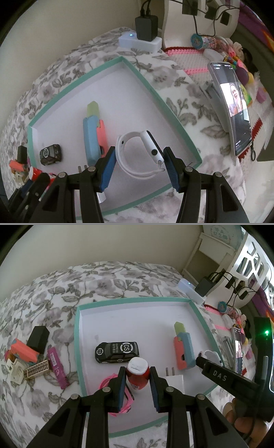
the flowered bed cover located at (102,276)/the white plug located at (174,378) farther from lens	flowered bed cover
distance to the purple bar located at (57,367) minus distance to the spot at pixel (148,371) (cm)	3.2
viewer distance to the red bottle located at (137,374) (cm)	10.2
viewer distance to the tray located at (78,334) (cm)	16.1
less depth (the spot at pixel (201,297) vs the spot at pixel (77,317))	spot at pixel (77,317)
